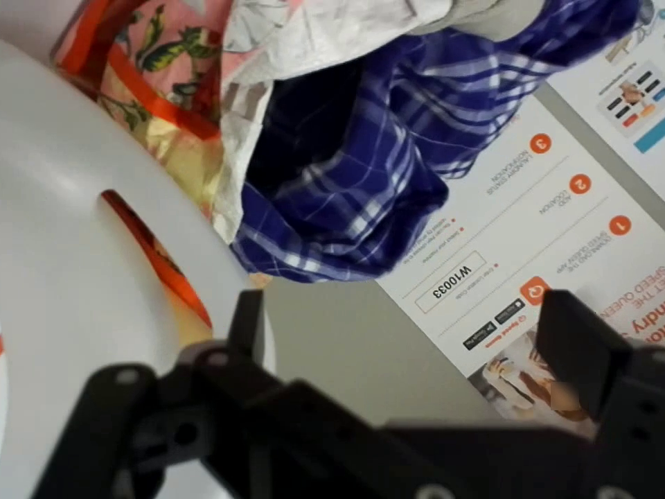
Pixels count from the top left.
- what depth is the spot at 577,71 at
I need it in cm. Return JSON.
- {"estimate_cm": 84.2}
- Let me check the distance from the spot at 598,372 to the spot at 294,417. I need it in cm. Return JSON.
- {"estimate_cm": 8.6}
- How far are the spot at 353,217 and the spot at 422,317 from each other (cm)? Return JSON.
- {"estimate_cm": 62.4}
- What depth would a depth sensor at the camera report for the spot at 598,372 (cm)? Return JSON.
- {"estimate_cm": 13.3}
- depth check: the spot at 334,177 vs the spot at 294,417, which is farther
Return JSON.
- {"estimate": "spot at 334,177"}
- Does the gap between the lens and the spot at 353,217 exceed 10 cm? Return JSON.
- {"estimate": true}
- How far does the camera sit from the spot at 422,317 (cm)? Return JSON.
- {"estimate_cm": 92.7}
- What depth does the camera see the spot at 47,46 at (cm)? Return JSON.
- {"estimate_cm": 28.6}
